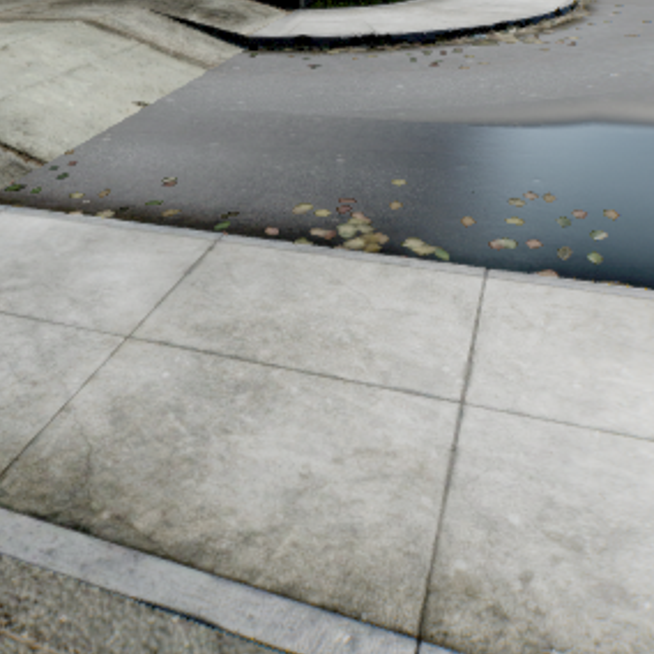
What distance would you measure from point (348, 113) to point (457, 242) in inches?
141

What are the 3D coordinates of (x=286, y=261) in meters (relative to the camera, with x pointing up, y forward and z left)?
(0.47, 5.04, 0.29)

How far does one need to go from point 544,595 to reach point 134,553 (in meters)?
1.51

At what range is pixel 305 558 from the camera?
298 centimetres

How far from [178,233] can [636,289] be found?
305cm

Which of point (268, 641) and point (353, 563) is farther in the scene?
point (353, 563)

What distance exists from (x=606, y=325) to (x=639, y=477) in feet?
4.01

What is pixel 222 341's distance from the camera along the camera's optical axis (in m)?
4.19

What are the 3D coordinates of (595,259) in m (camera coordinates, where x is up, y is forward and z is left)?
(0.53, 5.57, -1.87)

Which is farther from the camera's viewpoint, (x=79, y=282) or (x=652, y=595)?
(x=79, y=282)

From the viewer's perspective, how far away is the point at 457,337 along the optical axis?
4307mm

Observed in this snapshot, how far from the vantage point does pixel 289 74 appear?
10.5m

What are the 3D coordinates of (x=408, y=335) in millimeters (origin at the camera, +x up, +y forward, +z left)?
(-19, 4310, -436)

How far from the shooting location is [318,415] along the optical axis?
12.1ft

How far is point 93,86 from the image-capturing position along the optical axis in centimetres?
907

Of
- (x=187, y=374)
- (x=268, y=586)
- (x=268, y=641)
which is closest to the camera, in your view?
(x=268, y=641)

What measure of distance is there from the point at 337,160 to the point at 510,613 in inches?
207

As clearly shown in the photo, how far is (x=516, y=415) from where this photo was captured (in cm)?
375

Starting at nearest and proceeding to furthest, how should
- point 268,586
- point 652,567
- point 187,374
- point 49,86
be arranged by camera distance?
point 268,586 → point 652,567 → point 187,374 → point 49,86

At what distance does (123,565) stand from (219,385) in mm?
1160

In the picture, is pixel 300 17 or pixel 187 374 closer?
pixel 187 374

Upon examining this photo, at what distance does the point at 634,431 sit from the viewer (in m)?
3.69

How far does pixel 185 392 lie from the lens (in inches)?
149
